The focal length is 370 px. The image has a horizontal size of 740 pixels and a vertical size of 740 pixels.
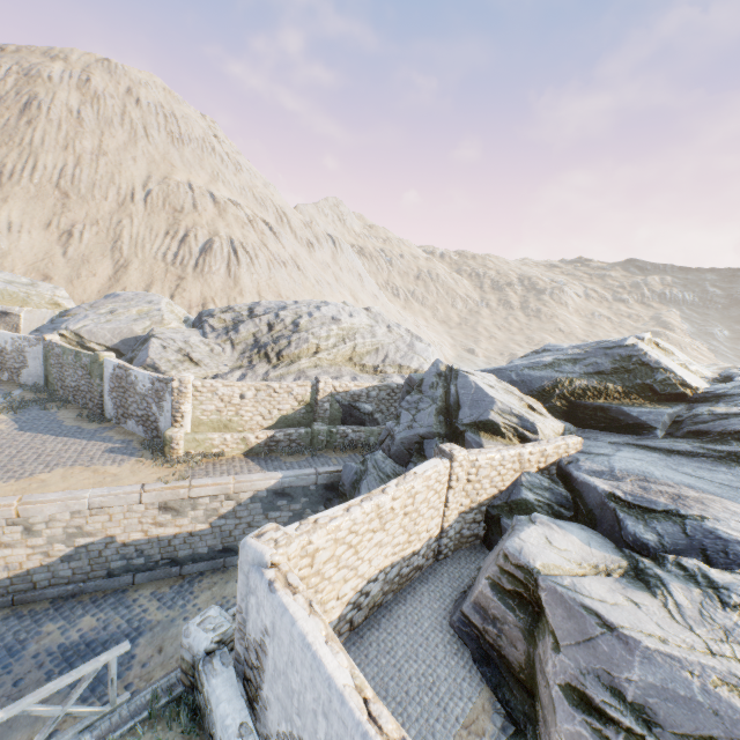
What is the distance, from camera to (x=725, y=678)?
4363mm

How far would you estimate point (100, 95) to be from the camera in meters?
63.8

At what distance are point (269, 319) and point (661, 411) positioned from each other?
2184 cm

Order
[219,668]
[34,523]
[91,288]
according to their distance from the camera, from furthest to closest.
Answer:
[91,288] → [34,523] → [219,668]

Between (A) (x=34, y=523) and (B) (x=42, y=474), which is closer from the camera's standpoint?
(A) (x=34, y=523)

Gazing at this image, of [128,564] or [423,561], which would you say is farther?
[128,564]

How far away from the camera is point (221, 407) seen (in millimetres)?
15977

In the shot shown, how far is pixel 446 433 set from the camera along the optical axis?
1370cm

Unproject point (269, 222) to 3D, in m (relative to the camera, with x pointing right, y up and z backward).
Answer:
(-18.14, 26.75, -67.12)

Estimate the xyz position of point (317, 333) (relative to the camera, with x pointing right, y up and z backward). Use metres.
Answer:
(-3.41, 2.36, -23.95)

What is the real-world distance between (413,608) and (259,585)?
16.6 ft

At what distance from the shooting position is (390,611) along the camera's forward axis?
28.2 feet

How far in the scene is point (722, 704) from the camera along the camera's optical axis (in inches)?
165

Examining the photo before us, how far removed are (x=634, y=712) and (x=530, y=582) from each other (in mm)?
2535

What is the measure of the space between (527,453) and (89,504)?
14.0 metres

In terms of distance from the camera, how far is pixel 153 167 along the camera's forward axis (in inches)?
2429

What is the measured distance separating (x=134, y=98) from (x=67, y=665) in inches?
3555

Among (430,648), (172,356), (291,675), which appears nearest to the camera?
(291,675)

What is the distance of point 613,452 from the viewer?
12.6 m

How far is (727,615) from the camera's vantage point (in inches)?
215

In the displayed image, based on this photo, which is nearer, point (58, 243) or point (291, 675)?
point (291, 675)

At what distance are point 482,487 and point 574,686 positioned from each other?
6.11m

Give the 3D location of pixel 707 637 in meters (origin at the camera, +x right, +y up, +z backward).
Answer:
(4.61, -3.66, -5.06)
